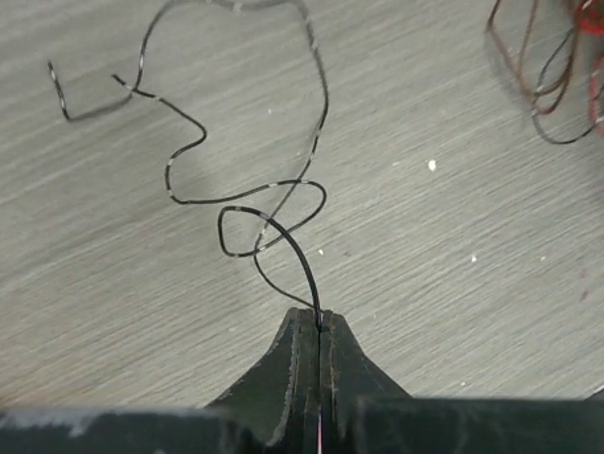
> Please report the distance between the lens and the table at x=420, y=242. I need it in cm. Tell me briefly.
Close to 29 cm.
> How far back from the lens is the spot at x=506, y=265? I need it in cm. Answer in a sentence.
It's 31 cm away.
> Depth to the spot at x=218, y=160, please. I need it in cm. Tell me briefly.
Depth: 27 cm.
